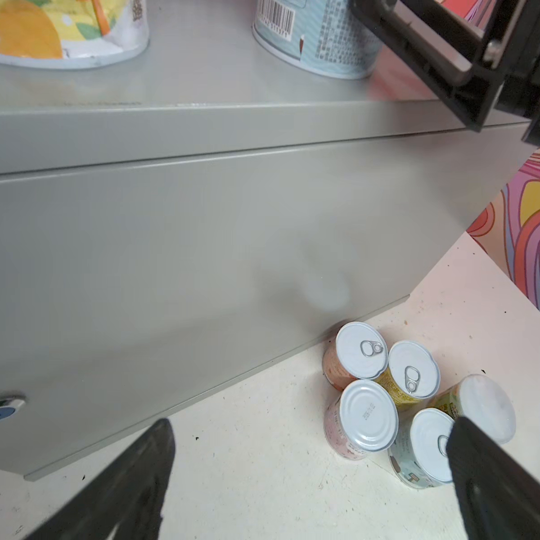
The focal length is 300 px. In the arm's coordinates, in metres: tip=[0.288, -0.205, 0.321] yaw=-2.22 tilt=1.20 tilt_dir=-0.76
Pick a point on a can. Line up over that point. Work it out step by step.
Can: at (360, 420)
Going straight down, the gripper lands at: (231, 515)
Gap right in the picture ≈ 0.129 m
Gap up in the picture ≈ 0.078 m
Picture right, in the arm's axes = (cos(yaw), sin(yaw)) = (cos(-2.22), sin(-2.22)) = (-0.605, -0.797)
Picture up, in the arm's axes = (-sin(yaw), cos(yaw)) = (0.797, -0.605)
Move = gap right * picture right + gap up * picture up = 0.129 * (-0.605, -0.797) + 0.078 * (0.797, -0.605) = (-0.016, -0.150) m
Goal = tip + move = (0.288, -0.205) + (-0.016, -0.150) = (0.272, -0.355) m
Length of the move = sqrt((-0.016)^2 + (-0.150)^2) = 0.151 m
Lined up already (within 0.02 m)? 0.151 >= 0.02, so no
